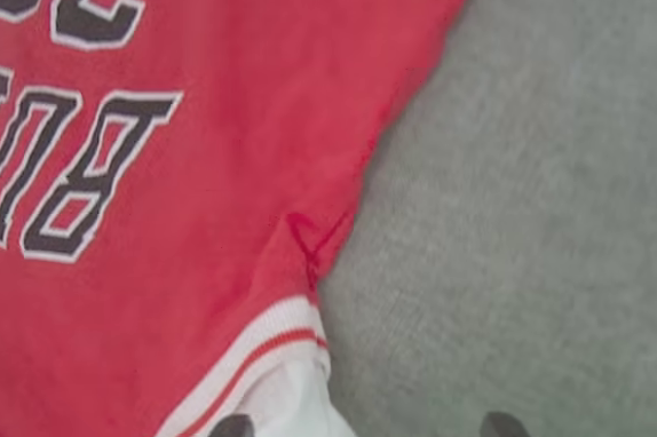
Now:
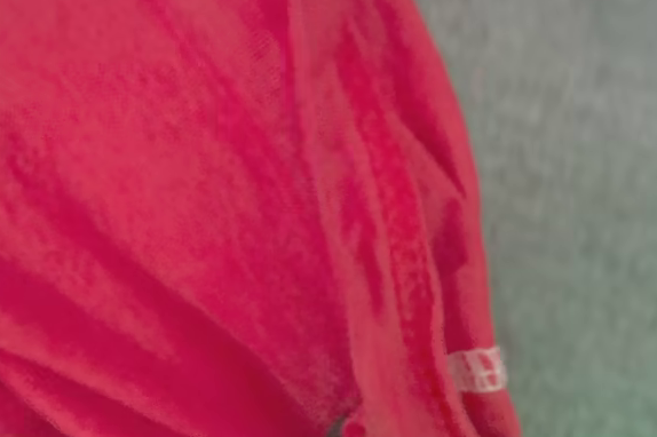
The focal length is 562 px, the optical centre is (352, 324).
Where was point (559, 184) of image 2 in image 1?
out of view
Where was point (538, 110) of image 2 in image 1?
out of view
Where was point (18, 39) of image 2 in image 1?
[378, 23]
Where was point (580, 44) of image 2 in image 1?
out of view
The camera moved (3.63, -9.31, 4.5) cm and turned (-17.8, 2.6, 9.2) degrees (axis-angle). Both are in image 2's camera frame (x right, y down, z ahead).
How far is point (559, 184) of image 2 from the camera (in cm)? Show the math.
Same point in image 1: out of view, so can't triangulate
Depth ≈ 8.4 cm
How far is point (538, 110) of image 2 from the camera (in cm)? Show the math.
Same point in image 1: out of view, so can't triangulate
Depth ≈ 8.3 cm
